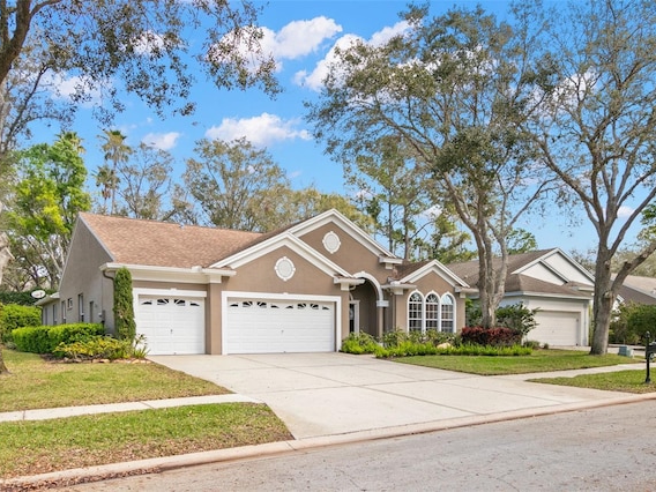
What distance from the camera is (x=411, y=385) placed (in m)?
12.6

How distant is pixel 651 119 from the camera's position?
18.5 meters

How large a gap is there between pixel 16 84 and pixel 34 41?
20.3 feet

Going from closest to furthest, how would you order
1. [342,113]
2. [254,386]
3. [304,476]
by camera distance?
1. [304,476]
2. [254,386]
3. [342,113]

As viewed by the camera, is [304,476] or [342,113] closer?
[304,476]

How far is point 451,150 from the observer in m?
19.9

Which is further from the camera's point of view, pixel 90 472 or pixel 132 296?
pixel 132 296

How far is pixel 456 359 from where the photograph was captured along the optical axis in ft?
60.8

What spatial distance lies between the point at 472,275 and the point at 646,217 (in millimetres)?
9987

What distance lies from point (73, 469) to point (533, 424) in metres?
6.64

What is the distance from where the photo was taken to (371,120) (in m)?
22.8

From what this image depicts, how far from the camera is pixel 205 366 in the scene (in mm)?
15233

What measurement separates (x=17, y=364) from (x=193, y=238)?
906 cm

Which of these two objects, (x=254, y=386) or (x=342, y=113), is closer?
(x=254, y=386)

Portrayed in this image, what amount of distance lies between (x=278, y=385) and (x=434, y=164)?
11.7 m

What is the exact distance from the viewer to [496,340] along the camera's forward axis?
22.4 metres

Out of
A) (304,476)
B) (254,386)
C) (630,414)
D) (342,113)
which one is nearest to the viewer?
(304,476)

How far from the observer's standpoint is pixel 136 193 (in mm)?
42061

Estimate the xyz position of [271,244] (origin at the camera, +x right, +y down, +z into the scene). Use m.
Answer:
(-2.08, -0.06, 20.54)

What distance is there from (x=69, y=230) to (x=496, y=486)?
118ft

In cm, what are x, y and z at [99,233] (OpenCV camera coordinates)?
(-836, -44, 2029)

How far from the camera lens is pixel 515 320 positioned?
26.1 metres

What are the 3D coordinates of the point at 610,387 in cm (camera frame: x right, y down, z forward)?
(652, 327, 1272)
